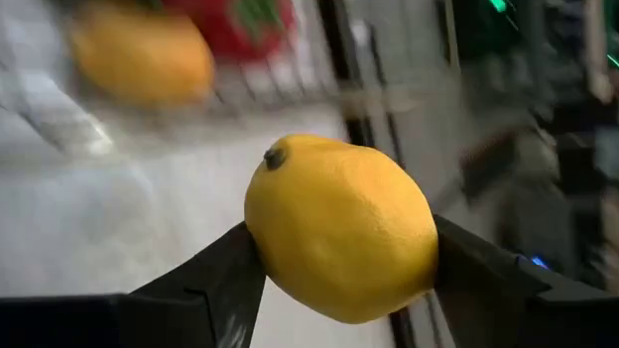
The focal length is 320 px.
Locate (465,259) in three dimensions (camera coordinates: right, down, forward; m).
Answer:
(0.038, 0.021, 0.077)

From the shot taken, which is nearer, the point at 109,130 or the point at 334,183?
the point at 334,183

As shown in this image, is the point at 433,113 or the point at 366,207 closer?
the point at 366,207

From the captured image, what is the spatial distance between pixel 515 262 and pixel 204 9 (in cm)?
21.9

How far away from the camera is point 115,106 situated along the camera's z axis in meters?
0.210

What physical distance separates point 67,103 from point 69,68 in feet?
0.069

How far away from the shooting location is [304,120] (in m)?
0.328

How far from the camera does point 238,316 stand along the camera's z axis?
0.078m

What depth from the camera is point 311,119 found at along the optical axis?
336 millimetres

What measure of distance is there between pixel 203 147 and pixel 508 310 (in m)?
0.231

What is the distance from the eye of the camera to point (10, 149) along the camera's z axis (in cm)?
17.5

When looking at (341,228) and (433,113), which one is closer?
(341,228)

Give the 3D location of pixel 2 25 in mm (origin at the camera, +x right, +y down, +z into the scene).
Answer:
(-164, -79, 173)

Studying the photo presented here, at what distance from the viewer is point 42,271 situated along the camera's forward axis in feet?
0.602

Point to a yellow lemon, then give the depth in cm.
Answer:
[339,238], 7.7 cm

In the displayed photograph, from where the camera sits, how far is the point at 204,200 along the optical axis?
25.2 centimetres

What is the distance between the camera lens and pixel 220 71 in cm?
26.3

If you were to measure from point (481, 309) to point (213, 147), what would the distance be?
225mm
